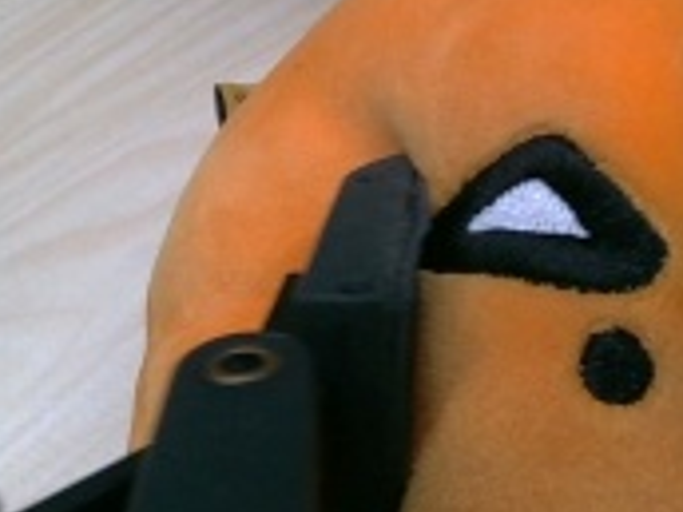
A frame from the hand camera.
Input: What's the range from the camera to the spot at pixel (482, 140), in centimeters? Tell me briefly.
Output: It's roughly 9.5 centimeters from the lens.
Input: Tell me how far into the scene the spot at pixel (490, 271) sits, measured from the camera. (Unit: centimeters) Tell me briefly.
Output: Roughly 9.0 centimeters from the viewpoint.
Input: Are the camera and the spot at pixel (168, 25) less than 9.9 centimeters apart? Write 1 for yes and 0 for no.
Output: 0
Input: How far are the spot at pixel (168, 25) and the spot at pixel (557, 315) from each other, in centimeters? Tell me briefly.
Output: 18.5 centimeters or so.
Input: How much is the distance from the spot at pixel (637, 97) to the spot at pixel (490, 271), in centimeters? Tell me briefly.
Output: My estimate is 2.5 centimeters.
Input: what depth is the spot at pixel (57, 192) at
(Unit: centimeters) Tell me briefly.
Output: It's about 22.3 centimeters away.
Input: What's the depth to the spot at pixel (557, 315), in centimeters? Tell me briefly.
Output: It's roughly 8.7 centimeters from the lens.
